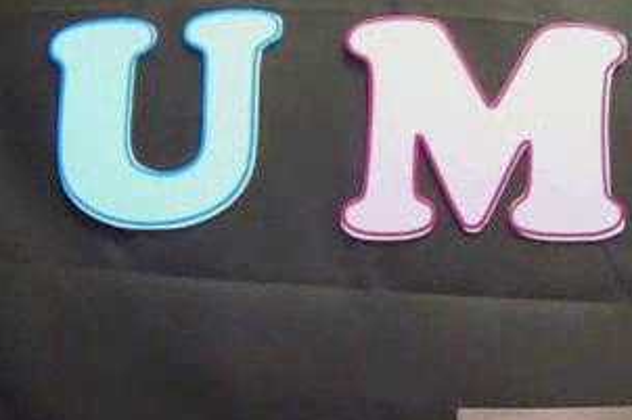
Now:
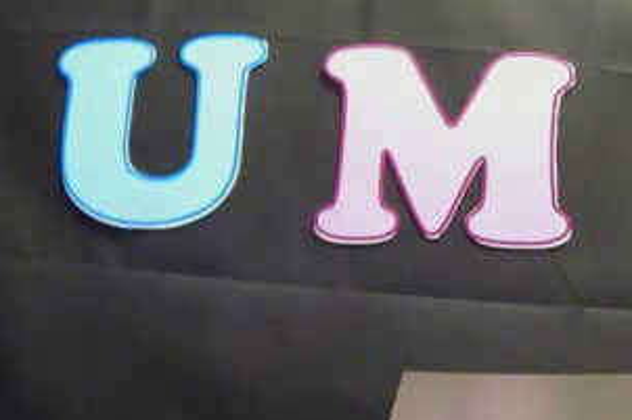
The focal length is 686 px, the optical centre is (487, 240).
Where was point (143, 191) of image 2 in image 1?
[149, 187]
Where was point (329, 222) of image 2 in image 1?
[358, 217]
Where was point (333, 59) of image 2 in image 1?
[357, 34]
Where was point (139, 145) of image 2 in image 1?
[142, 136]
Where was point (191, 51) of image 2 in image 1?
[196, 29]
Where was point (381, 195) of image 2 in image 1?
[415, 185]
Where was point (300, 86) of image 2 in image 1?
[320, 66]
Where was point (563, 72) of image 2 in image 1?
[614, 44]
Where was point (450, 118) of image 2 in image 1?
[490, 97]
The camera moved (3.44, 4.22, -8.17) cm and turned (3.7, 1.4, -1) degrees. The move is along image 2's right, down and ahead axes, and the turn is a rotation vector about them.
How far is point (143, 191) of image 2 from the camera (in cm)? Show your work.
Same point in image 1: (149, 187)
Lens distortion: too large to triangulate
Depth ≈ 77.8 cm
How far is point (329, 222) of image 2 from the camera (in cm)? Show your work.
Same point in image 1: (358, 217)
Lens distortion: small
Corrected for the turn = (358, 217) rotated by (-3.7, -1.4, 1) degrees = (341, 259)
Parallax in y = 259 − 222 = 37 px
Pixels from centre = 259 − 240 = 19 px
Depth = (focal length × move down − pixels from centre × move ahead) ÷ parallax = (686 × 4.22 − 19 × (-8.17)) ÷ 37 = (2894.92 − (-155.23)) ÷ 37 = 3050.15 ÷ 37 = 82.4 cm
